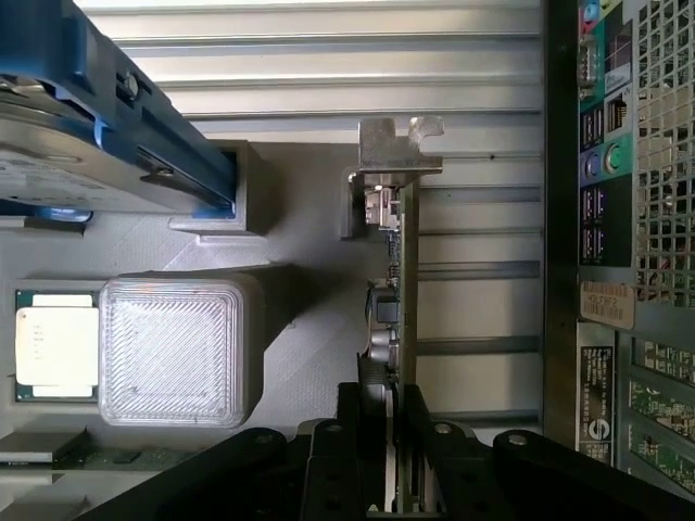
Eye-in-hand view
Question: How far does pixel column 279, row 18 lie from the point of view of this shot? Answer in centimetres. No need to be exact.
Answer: 22 cm.

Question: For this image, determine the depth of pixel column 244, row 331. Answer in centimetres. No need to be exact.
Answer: 7 cm.

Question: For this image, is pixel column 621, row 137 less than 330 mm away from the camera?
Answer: Yes.

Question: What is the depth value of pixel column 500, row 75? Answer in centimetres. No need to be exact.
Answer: 21 cm.

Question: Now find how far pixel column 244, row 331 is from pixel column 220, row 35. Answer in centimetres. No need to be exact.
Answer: 20 cm.

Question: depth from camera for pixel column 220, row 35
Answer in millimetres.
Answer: 218 mm.

